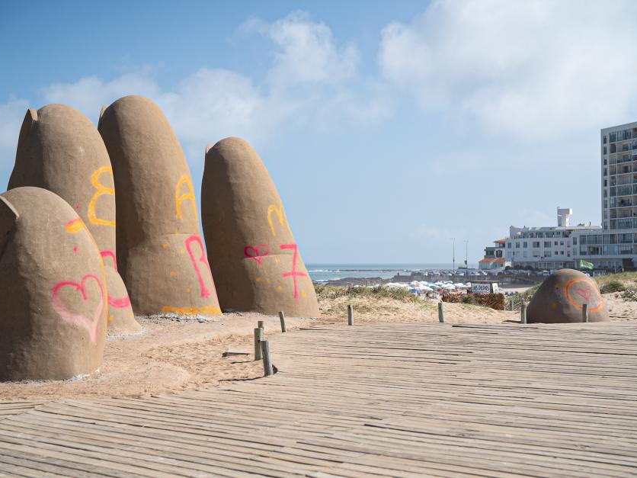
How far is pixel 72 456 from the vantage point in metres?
5.64

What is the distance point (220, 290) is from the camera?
57.3 feet

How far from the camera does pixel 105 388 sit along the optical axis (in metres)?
8.64

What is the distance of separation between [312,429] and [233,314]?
10.6 m

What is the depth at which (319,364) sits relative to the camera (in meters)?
10.3

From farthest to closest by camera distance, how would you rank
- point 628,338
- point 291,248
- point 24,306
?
1. point 291,248
2. point 628,338
3. point 24,306

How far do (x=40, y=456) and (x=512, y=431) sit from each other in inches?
173

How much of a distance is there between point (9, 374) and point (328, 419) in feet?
16.0

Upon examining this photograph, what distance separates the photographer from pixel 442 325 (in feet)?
47.4

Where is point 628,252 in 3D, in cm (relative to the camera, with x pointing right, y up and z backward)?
(3085, -137, -6305)

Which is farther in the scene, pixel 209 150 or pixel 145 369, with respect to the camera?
pixel 209 150

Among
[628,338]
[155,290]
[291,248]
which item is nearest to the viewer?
[628,338]

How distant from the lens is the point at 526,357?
1003 centimetres

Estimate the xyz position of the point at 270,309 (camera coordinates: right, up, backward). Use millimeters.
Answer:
(-1296, -1927, -17061)

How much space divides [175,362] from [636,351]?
774 cm

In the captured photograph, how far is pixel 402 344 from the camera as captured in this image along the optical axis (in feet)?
39.5

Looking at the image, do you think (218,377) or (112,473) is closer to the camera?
(112,473)

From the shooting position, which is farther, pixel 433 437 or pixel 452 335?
pixel 452 335

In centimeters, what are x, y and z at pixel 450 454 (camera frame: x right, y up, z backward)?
(113, -185, -540)

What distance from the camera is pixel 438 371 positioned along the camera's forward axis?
928cm

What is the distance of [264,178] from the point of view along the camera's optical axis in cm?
1835

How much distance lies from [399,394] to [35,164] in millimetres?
9601

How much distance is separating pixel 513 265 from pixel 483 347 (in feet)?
238
